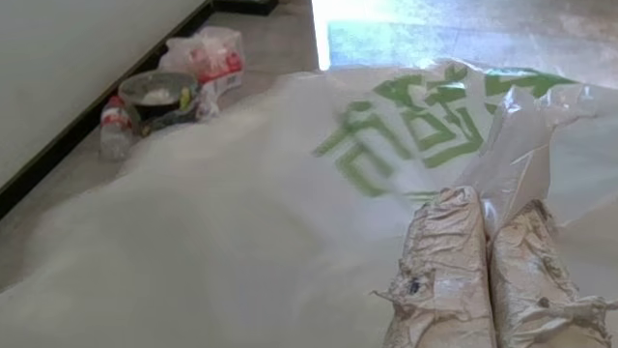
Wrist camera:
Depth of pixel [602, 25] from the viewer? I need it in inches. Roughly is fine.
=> approx. 72 inches
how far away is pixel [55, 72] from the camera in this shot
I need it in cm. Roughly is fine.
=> approx. 148 centimeters
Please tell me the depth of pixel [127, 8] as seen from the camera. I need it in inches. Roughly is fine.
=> approx. 67 inches
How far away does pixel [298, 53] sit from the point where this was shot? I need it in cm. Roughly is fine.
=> approx. 183 centimeters
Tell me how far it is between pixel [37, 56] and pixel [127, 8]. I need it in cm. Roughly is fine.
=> approx. 34 centimeters
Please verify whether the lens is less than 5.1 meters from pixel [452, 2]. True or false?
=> true
